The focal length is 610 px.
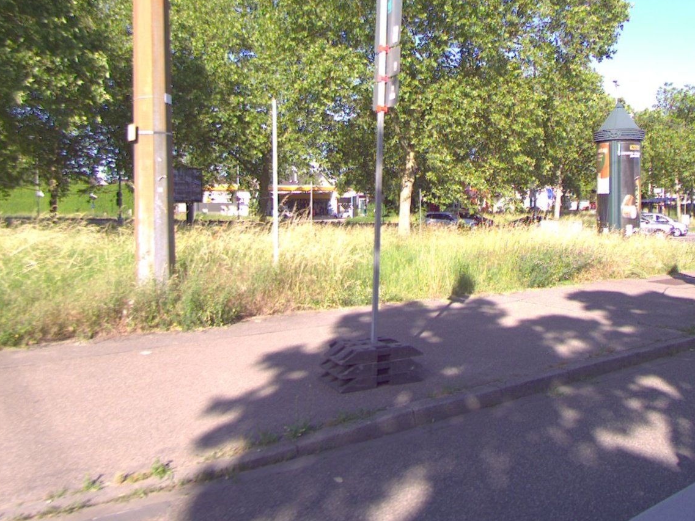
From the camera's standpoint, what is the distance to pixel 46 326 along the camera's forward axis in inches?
264

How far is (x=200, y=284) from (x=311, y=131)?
21763mm

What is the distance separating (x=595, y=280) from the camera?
12.1 meters

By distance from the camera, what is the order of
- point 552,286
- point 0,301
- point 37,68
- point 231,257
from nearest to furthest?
point 0,301 < point 231,257 < point 552,286 < point 37,68

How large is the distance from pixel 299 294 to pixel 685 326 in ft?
16.7

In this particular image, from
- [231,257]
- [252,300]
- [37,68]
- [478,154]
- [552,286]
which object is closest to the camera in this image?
[252,300]

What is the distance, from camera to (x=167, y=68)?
7700mm

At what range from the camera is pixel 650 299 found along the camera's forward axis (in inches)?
387

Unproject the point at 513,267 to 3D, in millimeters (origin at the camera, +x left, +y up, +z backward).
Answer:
(-3194, -117, -11574)

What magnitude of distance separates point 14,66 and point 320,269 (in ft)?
38.2

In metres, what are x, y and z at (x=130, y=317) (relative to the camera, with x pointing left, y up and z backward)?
(2.46, -0.61, -7.04)

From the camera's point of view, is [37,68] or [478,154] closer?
[37,68]

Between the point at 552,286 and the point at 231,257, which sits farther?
the point at 552,286

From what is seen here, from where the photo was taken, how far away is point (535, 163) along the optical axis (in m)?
29.8

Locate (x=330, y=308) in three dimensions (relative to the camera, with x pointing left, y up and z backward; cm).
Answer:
(23, -63, -856)

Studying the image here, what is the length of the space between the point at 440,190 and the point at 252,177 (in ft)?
56.9

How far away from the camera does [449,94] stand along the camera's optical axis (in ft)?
81.1

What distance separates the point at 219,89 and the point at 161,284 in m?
25.2

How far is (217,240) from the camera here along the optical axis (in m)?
9.42

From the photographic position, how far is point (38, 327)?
6623 mm

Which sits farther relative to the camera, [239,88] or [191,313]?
[239,88]

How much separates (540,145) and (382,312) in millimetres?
24761

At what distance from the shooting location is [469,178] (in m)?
26.1
